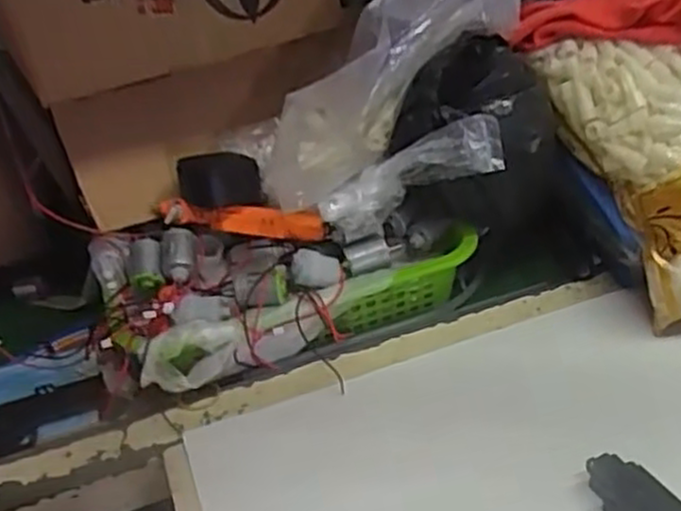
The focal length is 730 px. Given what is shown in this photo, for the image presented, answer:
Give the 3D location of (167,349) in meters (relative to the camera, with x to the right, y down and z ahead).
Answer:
(-0.109, 0.063, 0.493)

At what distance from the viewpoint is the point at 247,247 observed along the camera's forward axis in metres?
0.55

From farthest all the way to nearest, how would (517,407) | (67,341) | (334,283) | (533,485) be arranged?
(67,341), (334,283), (517,407), (533,485)

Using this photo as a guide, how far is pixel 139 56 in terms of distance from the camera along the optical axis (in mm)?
528

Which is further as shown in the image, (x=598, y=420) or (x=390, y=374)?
(x=390, y=374)

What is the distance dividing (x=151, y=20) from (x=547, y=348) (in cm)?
33.6

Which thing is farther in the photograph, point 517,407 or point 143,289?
point 143,289

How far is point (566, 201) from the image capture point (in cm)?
59.2

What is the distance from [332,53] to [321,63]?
1.2cm

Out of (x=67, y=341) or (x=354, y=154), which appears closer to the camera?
(x=354, y=154)

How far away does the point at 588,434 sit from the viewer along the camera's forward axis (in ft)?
1.44

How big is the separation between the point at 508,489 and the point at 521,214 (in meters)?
0.25

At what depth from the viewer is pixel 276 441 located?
0.48m

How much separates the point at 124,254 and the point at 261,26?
18.3 centimetres

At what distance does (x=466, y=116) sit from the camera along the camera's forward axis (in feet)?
1.58

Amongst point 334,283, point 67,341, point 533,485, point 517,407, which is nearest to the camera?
point 533,485

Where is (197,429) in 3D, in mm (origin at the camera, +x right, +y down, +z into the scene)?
(-94, 118, 499)

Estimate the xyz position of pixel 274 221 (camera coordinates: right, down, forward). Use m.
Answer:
(-0.043, -0.021, 0.544)

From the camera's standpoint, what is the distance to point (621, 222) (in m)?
0.52

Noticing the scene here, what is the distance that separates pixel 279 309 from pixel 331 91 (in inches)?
6.04

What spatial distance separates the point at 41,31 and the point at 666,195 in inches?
15.75

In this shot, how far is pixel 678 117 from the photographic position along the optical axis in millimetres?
483

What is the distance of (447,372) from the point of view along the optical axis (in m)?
0.51
